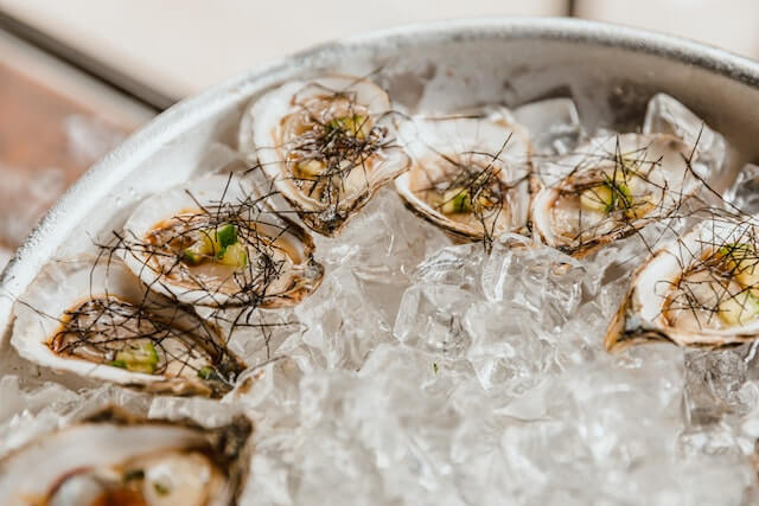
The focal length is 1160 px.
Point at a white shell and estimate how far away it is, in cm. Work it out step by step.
Location: (72, 293)
Endpoints: (25, 293), (241, 369)
Size in pixels = √((241 - 25)² + (369 - 293)²) = 229 px
Physical size ≈ 7.9 cm
Distance = focal length × physical size / size in pixels = 1160 × 7.9 / 229 = 40.0 cm
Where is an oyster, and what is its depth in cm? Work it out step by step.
Location: (120, 332)
Endpoints: (20, 299), (238, 372)
Size in pixels = √((238 - 20)² + (372 - 299)²) = 230 px
Physical size ≈ 8.0 cm
Distance = focal length × physical size / size in pixels = 1160 × 8.0 / 230 = 40.3 cm
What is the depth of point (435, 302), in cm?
40.3
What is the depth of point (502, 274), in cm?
40.6
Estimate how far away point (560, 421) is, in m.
0.366
